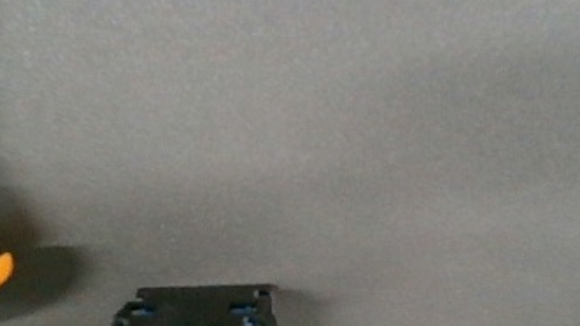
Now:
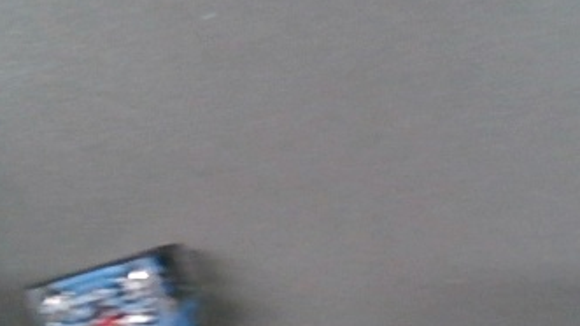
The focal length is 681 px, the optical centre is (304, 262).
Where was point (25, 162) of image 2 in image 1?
out of view
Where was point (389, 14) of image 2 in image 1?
out of view
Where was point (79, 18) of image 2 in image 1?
out of view
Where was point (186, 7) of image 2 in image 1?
out of view
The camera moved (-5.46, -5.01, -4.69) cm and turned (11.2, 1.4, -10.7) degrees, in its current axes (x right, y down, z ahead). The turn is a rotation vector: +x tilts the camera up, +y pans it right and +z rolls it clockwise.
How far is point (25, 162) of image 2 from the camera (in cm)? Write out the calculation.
In image 1: out of view, so can't triangulate
Estimated depth ≈ 19.4 cm
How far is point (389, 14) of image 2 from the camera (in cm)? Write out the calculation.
In image 1: out of view, so can't triangulate
Estimated depth ≈ 18.1 cm
